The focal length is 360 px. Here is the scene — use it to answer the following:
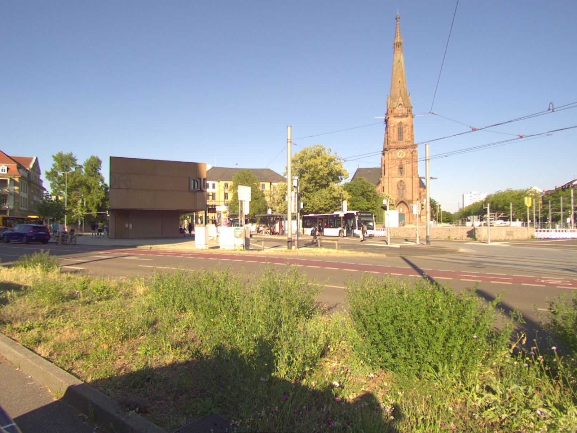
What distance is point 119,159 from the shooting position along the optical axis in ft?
106

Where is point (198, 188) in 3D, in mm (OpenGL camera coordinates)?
(-9142, 2774, -35751)

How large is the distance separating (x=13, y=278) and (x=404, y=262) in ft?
43.7

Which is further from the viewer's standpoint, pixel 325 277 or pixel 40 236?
pixel 40 236

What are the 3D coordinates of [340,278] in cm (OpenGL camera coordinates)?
(146, -171, -1040)

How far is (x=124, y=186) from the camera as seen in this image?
107ft

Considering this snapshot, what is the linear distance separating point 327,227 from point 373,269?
31325 mm

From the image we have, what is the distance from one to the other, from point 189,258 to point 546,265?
46.8 feet

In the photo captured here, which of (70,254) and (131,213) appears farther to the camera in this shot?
(131,213)

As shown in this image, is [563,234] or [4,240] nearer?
[4,240]

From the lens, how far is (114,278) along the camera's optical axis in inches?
403

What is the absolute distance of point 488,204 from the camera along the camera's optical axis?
1309 inches

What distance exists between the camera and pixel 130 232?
36.0m

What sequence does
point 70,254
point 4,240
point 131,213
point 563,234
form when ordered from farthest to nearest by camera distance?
point 563,234 → point 131,213 → point 4,240 → point 70,254

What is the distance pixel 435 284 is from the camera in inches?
372

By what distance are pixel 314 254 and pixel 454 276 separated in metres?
7.09

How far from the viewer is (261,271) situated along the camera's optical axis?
11.6 metres

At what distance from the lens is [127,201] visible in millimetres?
32664

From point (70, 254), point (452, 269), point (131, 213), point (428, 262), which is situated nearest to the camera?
point (452, 269)

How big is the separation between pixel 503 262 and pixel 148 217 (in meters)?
31.8

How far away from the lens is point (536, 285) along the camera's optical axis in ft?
30.6

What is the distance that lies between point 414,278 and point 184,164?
29.2m

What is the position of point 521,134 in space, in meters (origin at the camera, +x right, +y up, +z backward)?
(10.54, 3.61, -17.11)
